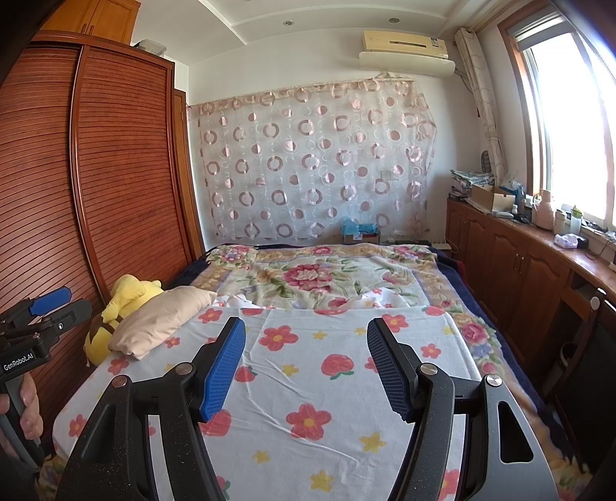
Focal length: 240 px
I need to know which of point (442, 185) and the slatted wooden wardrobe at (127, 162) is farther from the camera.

point (442, 185)

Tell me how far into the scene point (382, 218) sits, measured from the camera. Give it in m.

approximately 2.008 meters

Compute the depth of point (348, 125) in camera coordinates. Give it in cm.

approximately 175.2 centimeters

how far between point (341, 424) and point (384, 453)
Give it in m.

approximately 0.065 meters

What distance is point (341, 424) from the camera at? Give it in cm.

approximately 22.9 centimeters

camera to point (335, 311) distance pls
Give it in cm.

approximately 46.0 centimeters

